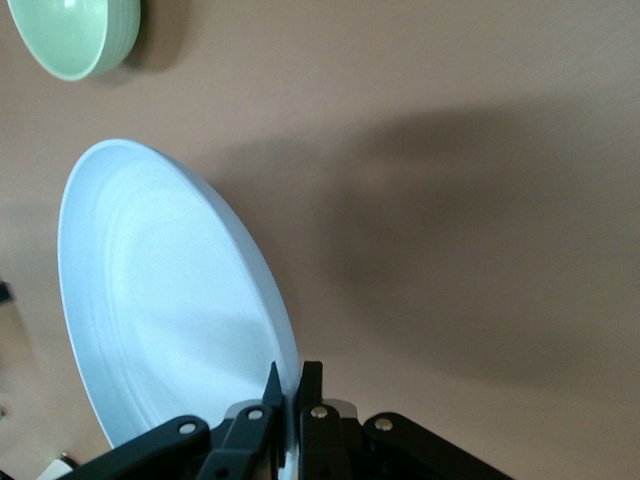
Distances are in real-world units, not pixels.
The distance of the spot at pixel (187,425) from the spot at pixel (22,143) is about fifty-seven centimetres.
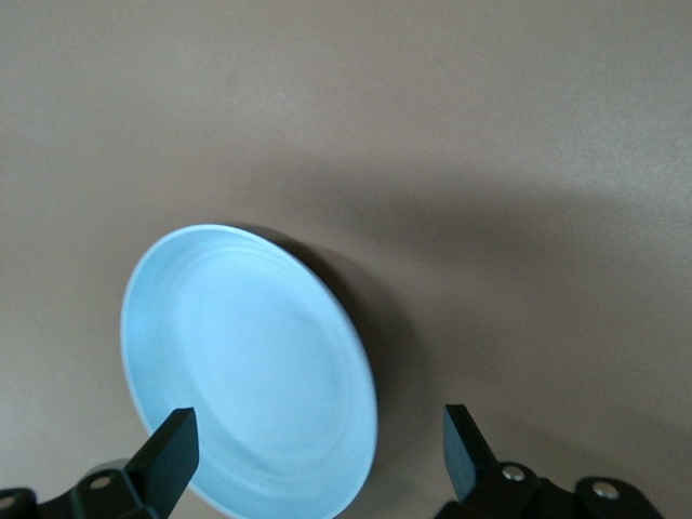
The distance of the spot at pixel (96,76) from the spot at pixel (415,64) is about twenty-five centimetres.
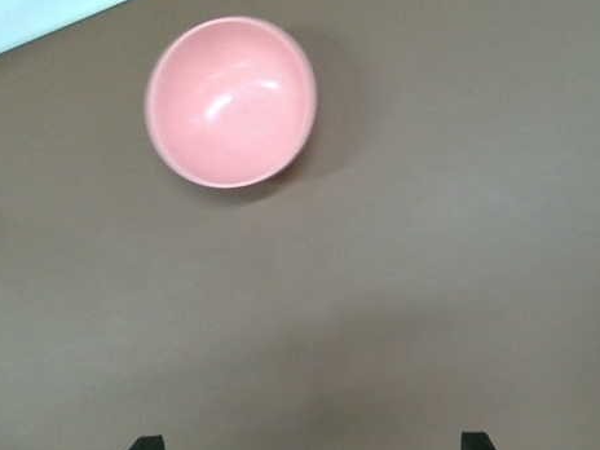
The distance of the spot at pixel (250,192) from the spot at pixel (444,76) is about nineteen centimetres.
